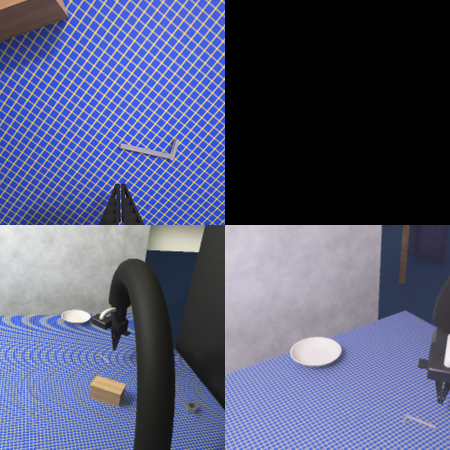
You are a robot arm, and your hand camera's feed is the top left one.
Straight-line distance, point (55,26) to the hex key at pixel (153,152)?
about 0.160 metres
What is the distance between the camera and the hex key at pixel (153,152)?
about 0.175 metres
Please report the distance between the lens and point (58,128).
about 0.179 metres
need distance point (10,182) to point (58,128)
about 0.085 metres
